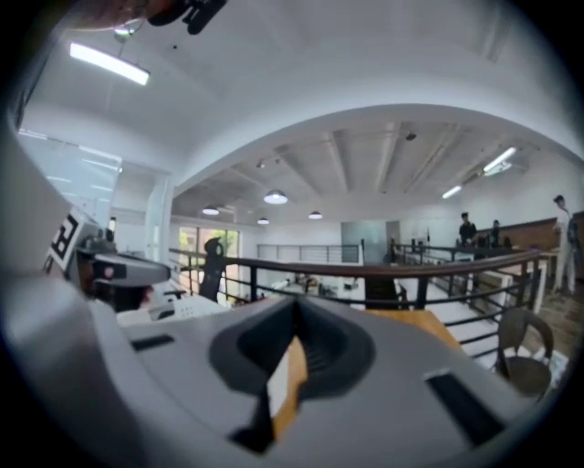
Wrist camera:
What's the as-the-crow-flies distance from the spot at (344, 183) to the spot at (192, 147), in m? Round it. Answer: About 5.18 meters
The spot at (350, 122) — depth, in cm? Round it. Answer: About 92 centimeters
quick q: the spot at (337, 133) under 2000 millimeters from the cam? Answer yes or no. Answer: No
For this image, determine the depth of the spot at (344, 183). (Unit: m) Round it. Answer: About 5.29 meters
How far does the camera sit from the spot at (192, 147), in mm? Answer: About 2052 millimeters
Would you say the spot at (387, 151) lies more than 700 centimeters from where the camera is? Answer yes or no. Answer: No
